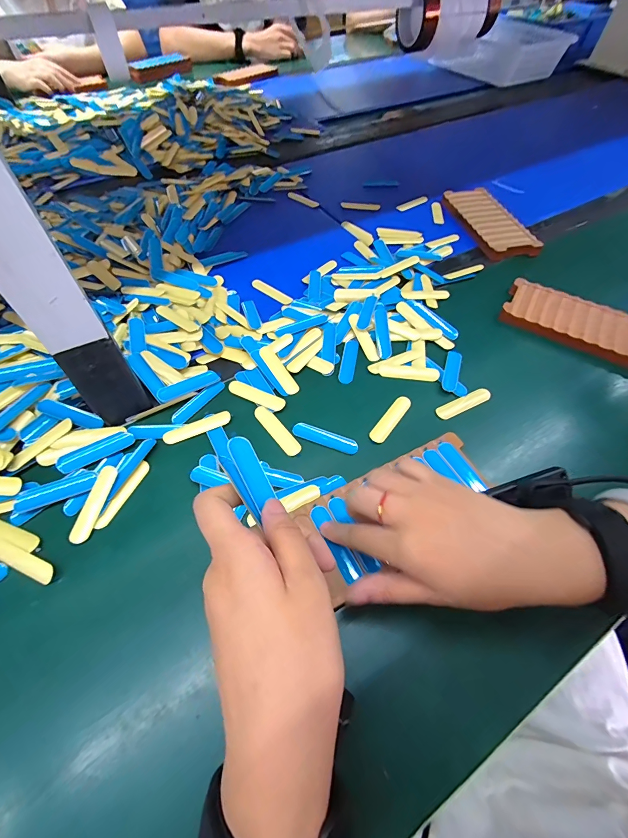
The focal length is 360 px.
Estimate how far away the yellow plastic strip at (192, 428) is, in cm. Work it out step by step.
Endpoints: (163, 441), (230, 415)
Physical size ~ 6.8 cm
Size in the image = sqrt((230 - 163)**2 + (441 - 415)**2) = 72 px
Depth = focal length * physical size / size in the image = 360 * 6.8 / 72 = 34.0 cm
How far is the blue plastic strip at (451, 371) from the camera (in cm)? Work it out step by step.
Endpoints: (456, 351), (446, 391)
Physical size ~ 4.4 cm
Size in the image = sqrt((456 - 446)**2 + (391 - 351)**2) = 41 px
Depth = focal length * physical size / size in the image = 360 * 4.4 / 41 = 38.6 cm
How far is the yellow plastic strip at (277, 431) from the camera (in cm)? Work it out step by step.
Endpoints: (257, 406), (297, 454)
Physical size ~ 5.9 cm
Size in the image = sqrt((297 - 257)**2 + (454 - 406)**2) = 62 px
Depth = focal length * physical size / size in the image = 360 * 5.9 / 62 = 34.3 cm
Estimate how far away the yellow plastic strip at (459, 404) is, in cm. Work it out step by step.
Endpoints: (437, 416), (490, 391)
Physical size ~ 5.8 cm
Size in the image = sqrt((490 - 437)**2 + (416 - 391)**2) = 59 px
Depth = focal length * physical size / size in the image = 360 * 5.8 / 59 = 35.4 cm
